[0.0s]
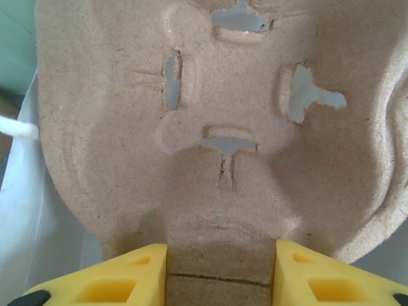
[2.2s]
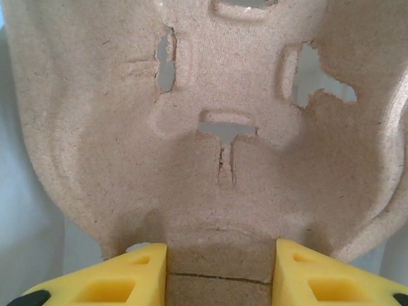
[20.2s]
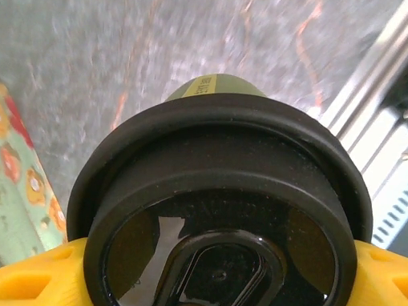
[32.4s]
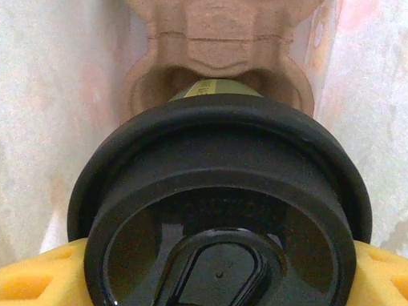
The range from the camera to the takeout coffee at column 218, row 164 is 2.5 inches.
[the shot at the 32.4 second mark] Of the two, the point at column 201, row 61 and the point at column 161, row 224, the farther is the point at column 201, row 61.
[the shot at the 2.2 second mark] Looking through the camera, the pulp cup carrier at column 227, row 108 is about 4.0 inches away.
